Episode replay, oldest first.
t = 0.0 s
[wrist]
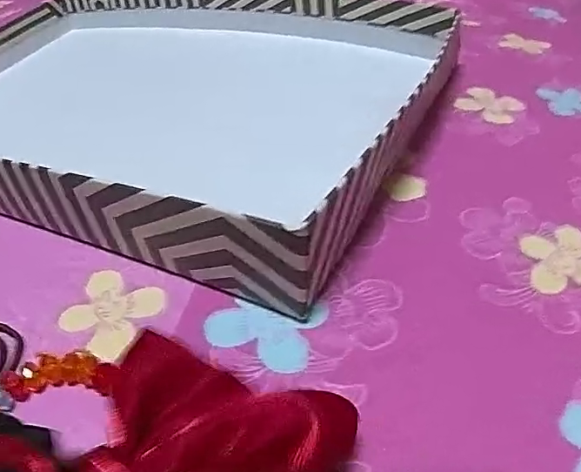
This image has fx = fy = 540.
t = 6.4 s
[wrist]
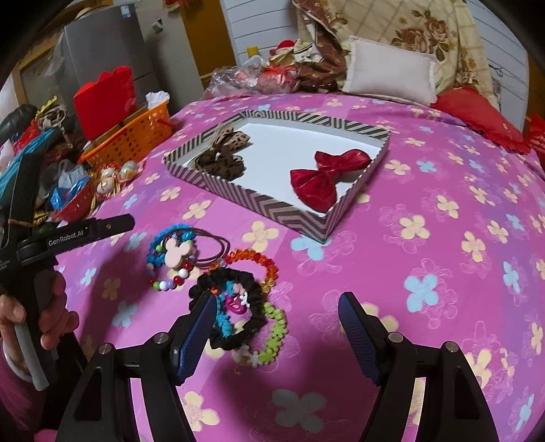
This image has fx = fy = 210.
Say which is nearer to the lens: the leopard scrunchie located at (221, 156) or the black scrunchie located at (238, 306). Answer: The black scrunchie
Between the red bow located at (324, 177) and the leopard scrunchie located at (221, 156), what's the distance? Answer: 16.6 cm
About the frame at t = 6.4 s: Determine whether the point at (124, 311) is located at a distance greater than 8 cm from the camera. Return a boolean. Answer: True
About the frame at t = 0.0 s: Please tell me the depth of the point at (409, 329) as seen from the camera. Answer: 16.5 cm
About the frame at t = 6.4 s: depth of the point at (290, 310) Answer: 16.4 cm
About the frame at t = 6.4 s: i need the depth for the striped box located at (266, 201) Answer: 20.5 cm
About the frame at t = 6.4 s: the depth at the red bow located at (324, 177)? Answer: 23.5 cm
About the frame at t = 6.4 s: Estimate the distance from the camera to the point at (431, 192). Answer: 21.8 cm
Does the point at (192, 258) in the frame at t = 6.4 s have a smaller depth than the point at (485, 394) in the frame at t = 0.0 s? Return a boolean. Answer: False
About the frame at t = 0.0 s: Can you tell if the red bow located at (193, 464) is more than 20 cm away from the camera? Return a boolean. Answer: False
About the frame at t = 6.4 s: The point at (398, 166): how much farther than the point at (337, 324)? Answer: 11.1 cm
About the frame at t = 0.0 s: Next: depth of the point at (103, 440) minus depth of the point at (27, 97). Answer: -18.9 cm
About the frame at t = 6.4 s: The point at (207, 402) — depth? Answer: 12.3 cm
